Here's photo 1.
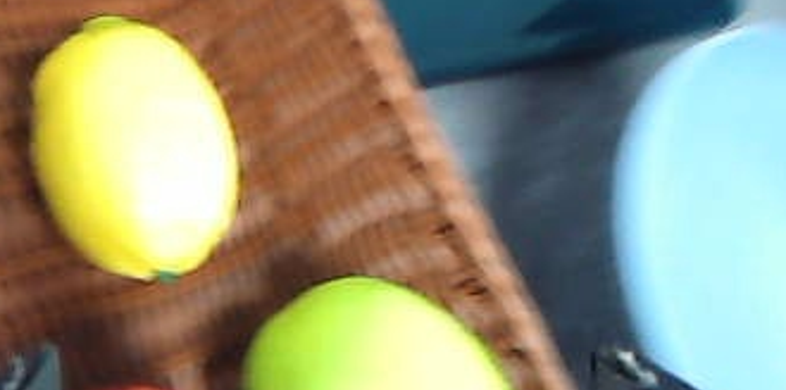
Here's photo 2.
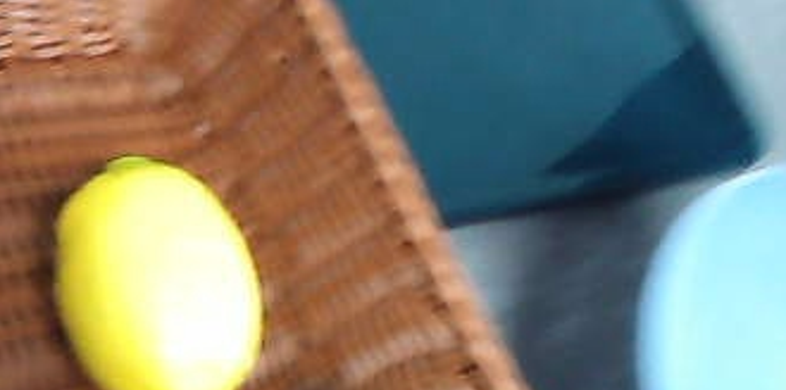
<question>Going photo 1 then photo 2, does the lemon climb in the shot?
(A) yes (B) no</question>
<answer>B</answer>
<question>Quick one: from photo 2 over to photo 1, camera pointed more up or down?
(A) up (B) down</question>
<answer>B</answer>
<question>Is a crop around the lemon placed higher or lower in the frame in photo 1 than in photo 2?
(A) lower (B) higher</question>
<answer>B</answer>
